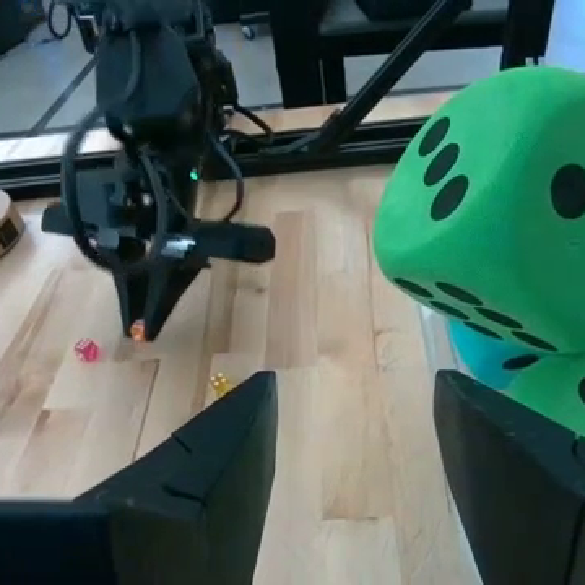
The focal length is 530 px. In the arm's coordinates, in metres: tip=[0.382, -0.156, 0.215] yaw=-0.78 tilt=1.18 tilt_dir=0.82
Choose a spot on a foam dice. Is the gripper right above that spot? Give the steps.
Foam dice: pixel (527, 205)
Spot straight below the gripper: below the picture
Error right in the picture: about 0.053 m
Error up in the picture: about 0.063 m
Picture right, in the arm's axes = (cos(yaw), sin(yaw)) = (cos(-0.78), sin(-0.78)) = (0.711, -0.703)
Picture up, in the arm's axes = (-sin(yaw), cos(yaw)) = (0.703, 0.711)
Move = error right * picture right + error up * picture up = 0.053 * (0.711, -0.703) + 0.063 * (0.703, 0.711) = (0.082, 0.008) m
New position = tip + move = (0.382, -0.156) + (0.082, 0.008) = (0.464, -0.148) m
Distance to move = sqrt(0.082^2 + 0.008^2) = 0.082 m
Lined up (within 0.02 m)? 0.082 >= 0.02, so no
